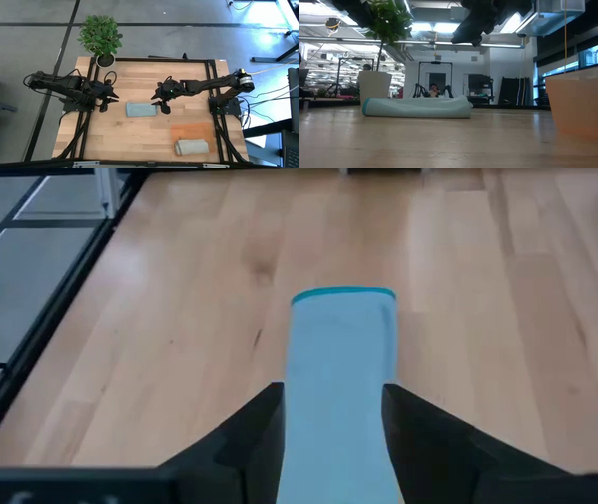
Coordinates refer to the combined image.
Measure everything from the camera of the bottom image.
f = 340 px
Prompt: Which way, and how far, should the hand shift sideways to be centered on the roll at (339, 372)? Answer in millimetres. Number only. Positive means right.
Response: 22

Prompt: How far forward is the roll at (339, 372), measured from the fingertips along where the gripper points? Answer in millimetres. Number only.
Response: 152

